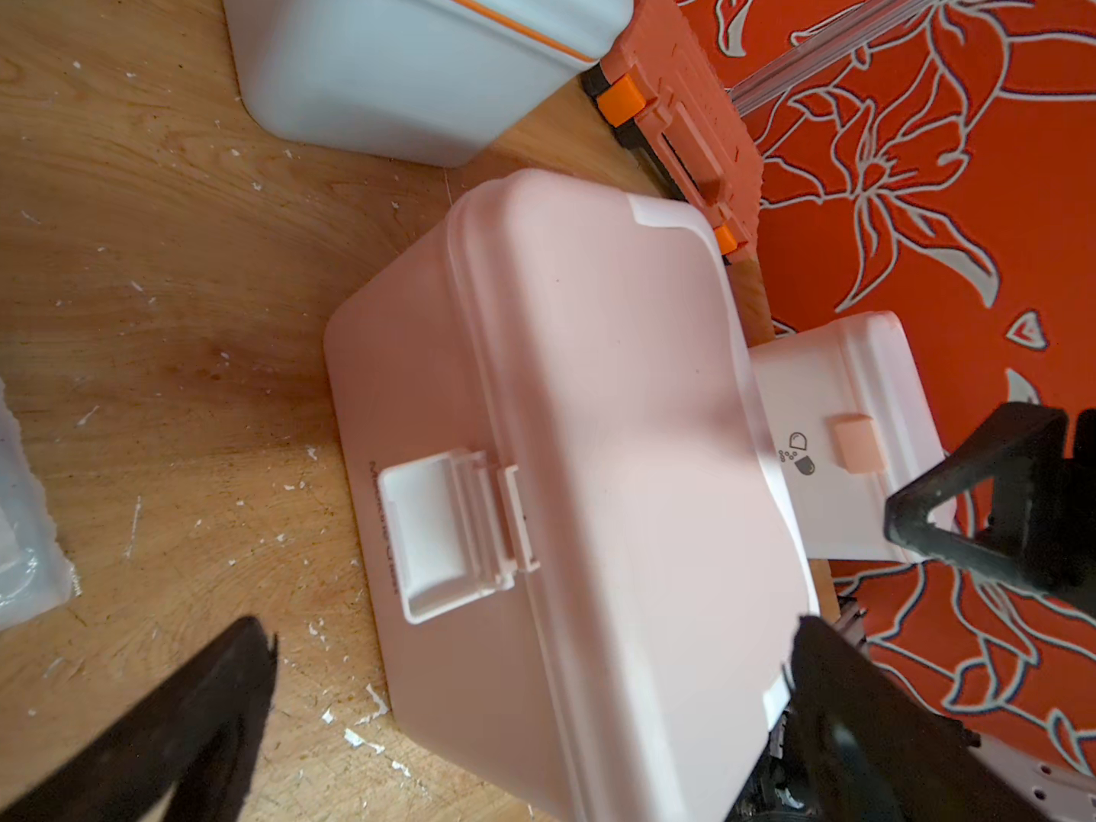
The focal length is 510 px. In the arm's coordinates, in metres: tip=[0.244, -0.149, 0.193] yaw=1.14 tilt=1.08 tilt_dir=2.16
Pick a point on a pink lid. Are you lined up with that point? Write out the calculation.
Pink lid: at (670, 592)
Going straight down, the gripper lands at: (237, 604)
Error right in the picture ~ 0.085 m
Error up in the picture ~ 0.005 m
Picture right, in the arm's axes = (cos(yaw), sin(yaw)) = (cos(1.14), sin(1.14)) = (0.418, 0.909)
Picture up, in the arm's axes = (-sin(yaw), cos(yaw)) = (-0.909, 0.418)
Move = error right * picture right + error up * picture up = 0.085 * (0.418, 0.909) + 0.005 * (-0.909, 0.418) = (0.031, 0.079) m
Target = tip + move = (0.244, -0.149) + (0.031, 0.079) = (0.275, -0.070) m
Distance to move = sqrt(0.031**2 + 0.079**2) = 0.085 m
Lined up (within 0.02 m)? 0.085 >= 0.02, so no
